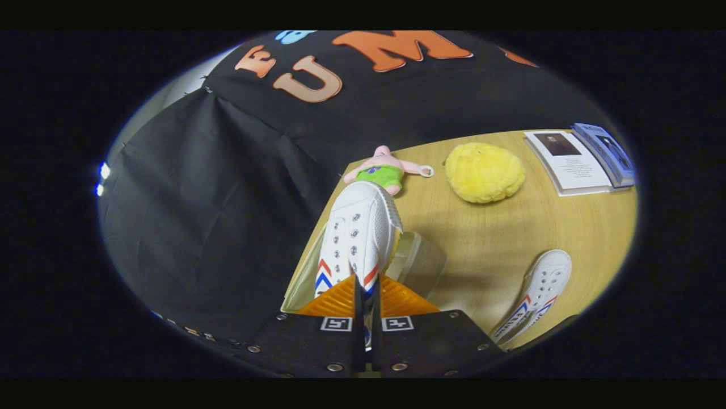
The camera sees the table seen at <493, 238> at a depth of 284mm.
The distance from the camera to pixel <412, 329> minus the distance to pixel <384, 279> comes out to -61mm.
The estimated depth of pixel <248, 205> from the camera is 780mm.
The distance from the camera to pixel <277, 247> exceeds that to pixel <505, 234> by 623mm.
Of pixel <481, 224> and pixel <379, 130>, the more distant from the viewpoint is pixel <379, 130>.
